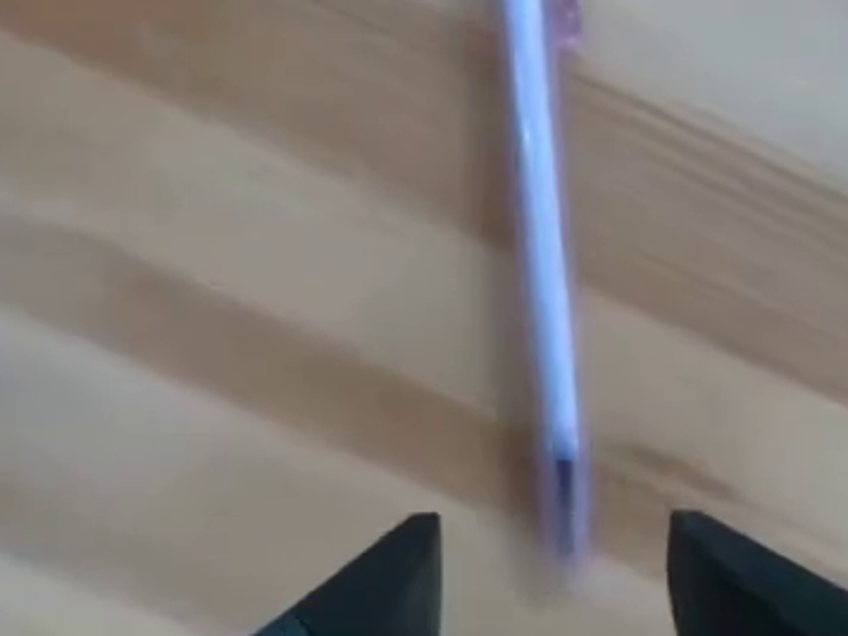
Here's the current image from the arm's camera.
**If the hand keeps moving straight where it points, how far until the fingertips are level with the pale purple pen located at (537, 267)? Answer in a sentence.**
In the pointing direction, the distance still to close between the jaws and the pale purple pen located at (537, 267) is 2in.

